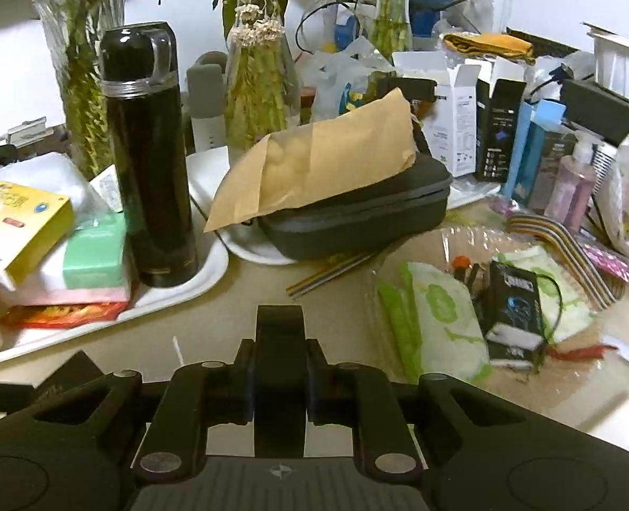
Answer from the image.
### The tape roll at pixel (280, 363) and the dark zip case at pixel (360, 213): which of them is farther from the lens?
The dark zip case is further.

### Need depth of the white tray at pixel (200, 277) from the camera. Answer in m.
Approximately 0.37 metres.

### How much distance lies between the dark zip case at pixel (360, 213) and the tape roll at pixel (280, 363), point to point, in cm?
Looks like 27 centimetres.

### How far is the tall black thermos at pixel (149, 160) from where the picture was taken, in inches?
12 inches from the camera.

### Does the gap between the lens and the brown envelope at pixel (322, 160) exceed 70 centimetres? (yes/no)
No

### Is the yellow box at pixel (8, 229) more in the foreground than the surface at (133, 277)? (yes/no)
Yes

